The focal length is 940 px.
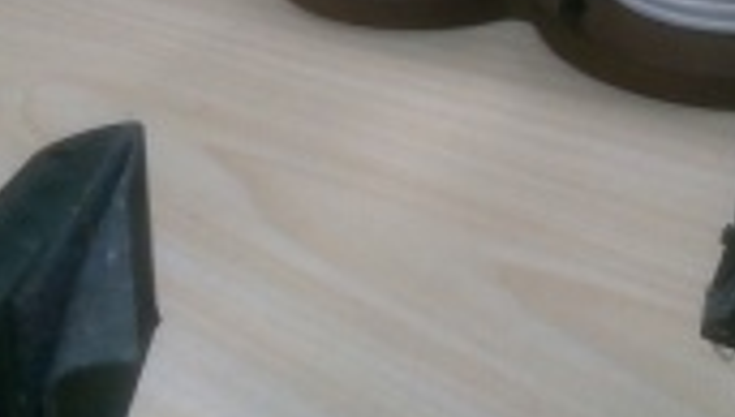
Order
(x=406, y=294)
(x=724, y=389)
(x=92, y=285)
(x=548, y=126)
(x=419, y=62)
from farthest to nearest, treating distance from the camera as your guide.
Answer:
(x=419, y=62) > (x=548, y=126) > (x=406, y=294) > (x=724, y=389) > (x=92, y=285)

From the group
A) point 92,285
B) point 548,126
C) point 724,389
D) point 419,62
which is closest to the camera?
point 92,285

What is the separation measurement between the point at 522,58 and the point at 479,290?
98 mm

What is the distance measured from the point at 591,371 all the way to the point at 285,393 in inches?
2.23

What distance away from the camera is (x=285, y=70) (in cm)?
27.4

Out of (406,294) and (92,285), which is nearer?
(92,285)

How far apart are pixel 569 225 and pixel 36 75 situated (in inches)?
6.61

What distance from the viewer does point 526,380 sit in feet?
0.58

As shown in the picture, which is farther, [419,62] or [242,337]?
[419,62]

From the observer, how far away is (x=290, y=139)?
0.803 ft

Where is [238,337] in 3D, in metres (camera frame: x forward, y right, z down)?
(0.190, -0.026, 0.025)

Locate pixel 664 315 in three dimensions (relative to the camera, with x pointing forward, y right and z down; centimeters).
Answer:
(18.7, 5.8, 2.1)

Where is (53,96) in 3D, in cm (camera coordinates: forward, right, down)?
(27.0, -9.2, -3.3)

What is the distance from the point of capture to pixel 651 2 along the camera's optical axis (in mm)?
257

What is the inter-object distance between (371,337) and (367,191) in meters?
0.05

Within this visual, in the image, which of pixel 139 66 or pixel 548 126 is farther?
pixel 139 66

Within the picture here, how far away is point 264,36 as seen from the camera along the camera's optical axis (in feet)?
0.95

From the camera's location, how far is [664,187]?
218 millimetres

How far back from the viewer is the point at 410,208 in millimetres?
219

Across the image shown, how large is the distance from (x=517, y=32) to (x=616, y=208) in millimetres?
87

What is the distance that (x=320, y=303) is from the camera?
0.20 m

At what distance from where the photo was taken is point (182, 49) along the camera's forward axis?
0.943ft

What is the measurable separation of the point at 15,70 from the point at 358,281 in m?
0.15
